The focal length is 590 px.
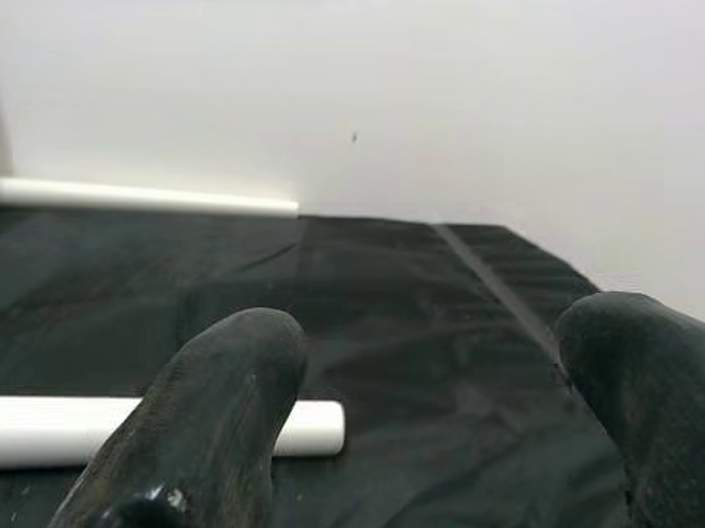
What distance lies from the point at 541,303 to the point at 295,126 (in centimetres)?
40.4

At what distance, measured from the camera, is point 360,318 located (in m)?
0.441

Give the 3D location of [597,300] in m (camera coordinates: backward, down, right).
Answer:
(-0.094, 0.006, 0.040)

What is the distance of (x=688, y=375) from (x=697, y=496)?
1.4cm

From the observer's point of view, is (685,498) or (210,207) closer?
(685,498)

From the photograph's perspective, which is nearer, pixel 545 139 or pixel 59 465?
pixel 59 465

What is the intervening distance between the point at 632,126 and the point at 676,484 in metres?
0.833

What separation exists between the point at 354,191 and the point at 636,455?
72.5cm

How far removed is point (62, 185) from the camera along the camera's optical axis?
29.35 inches

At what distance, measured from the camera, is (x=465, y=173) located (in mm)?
794

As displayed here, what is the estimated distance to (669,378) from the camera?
0.231 feet

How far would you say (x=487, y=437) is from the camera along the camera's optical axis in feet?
0.990

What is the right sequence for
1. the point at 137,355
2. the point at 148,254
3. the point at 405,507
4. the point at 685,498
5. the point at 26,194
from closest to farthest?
the point at 685,498
the point at 405,507
the point at 137,355
the point at 148,254
the point at 26,194

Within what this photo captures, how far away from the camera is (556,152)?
0.794m

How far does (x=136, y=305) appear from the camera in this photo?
0.439m

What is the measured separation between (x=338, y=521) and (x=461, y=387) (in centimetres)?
12.9

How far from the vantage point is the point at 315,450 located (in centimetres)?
27.9

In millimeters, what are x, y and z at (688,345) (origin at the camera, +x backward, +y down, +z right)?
(-72, 10, 43)

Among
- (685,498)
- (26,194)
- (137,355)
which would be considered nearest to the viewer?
(685,498)

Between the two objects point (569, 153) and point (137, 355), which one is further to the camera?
point (569, 153)

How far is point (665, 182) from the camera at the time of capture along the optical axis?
0.816 m

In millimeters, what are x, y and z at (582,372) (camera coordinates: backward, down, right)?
(-94, 18, 38)

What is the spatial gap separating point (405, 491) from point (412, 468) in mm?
15
